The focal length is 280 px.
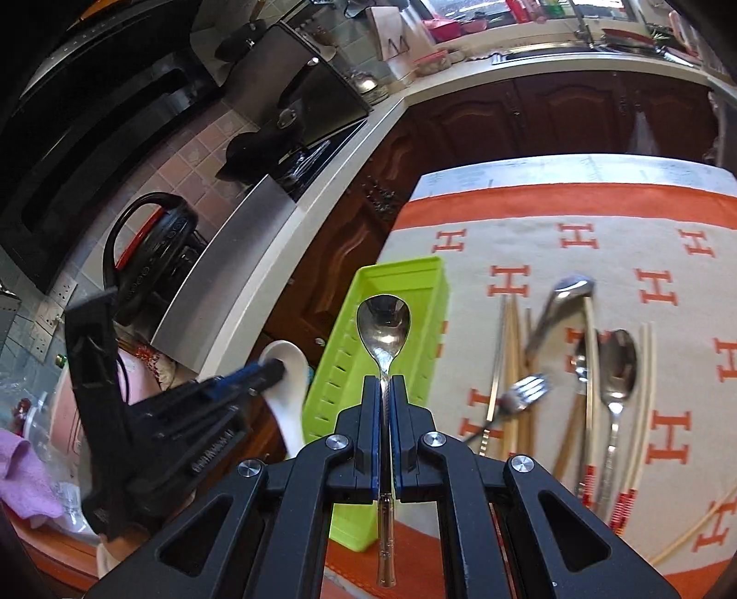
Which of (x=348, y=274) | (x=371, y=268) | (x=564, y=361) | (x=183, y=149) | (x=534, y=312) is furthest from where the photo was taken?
(x=183, y=149)

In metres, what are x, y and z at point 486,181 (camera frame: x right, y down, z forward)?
(0.176, -0.226, 0.412)

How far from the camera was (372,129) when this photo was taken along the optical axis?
0.592 metres

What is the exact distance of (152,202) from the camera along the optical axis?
0.370 meters

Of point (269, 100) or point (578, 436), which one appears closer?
point (578, 436)

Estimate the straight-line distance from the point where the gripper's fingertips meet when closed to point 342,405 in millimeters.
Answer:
201

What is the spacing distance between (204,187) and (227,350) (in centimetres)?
75.4

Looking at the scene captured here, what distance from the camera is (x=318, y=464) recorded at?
7.0 cm

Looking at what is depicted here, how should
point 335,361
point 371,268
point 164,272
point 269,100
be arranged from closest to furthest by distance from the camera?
point 335,361
point 371,268
point 164,272
point 269,100

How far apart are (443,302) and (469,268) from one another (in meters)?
0.066

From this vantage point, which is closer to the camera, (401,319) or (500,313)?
(401,319)

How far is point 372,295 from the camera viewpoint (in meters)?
0.377

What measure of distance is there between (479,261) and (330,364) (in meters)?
0.216

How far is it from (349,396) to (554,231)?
0.321 m

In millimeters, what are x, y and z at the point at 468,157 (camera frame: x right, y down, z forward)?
(303, -552, 837)

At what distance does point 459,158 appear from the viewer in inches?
33.64

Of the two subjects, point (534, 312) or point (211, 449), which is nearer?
point (211, 449)

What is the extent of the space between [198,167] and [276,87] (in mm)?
387

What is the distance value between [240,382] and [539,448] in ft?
0.787

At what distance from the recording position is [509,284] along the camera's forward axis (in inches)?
11.43

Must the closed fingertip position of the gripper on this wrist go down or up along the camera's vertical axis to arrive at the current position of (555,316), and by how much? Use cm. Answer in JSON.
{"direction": "up", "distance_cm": 3.7}

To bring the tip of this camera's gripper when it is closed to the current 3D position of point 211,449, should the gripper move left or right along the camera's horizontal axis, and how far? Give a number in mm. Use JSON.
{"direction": "left", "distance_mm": 90}

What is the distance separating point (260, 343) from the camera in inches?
16.14

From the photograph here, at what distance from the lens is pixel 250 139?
1.709 ft

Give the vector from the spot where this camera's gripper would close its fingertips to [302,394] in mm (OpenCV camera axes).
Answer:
(-70, 31, 105)

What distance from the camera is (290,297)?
1.489 feet

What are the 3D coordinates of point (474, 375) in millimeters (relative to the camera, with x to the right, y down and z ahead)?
(90, 57, 258)
